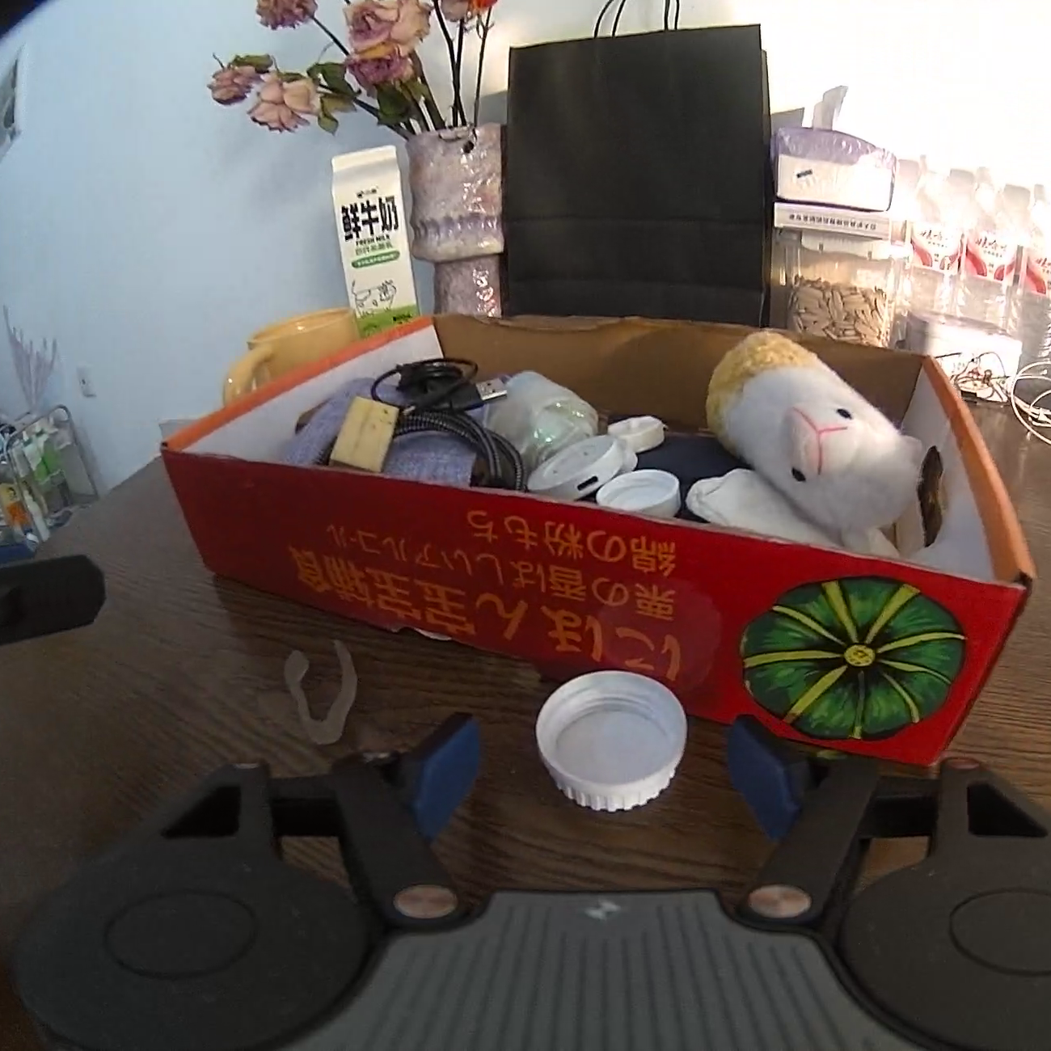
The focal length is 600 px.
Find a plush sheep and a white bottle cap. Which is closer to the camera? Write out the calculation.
Plush sheep: pixel (823, 445), depth ≈ 18.6 cm
White bottle cap: pixel (613, 749), depth ≈ 15.5 cm
Compare the depths: 15.5 < 18.6
Closer to the camera: white bottle cap
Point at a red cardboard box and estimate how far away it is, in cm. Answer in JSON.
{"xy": [524, 559], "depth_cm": 16.3}
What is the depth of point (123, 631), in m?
0.221
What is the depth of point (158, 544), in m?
0.285
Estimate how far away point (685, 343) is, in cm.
33.2
